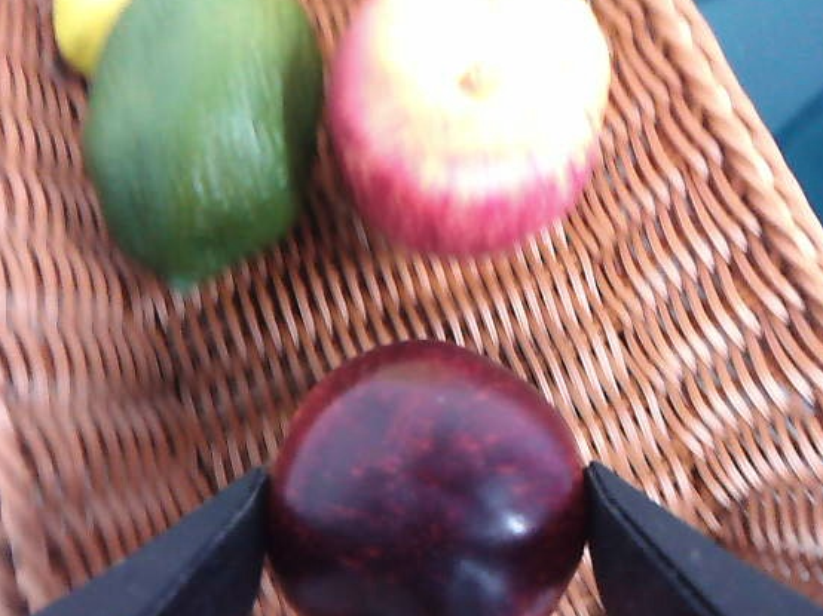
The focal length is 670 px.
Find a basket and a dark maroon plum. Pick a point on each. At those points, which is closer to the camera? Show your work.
Basket: pixel (690, 318), depth ≈ 18.7 cm
Dark maroon plum: pixel (425, 518), depth ≈ 9.9 cm
Depths: 9.9 < 18.7
Answer: dark maroon plum
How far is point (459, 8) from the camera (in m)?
0.153
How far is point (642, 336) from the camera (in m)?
0.200
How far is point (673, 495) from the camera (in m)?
0.196
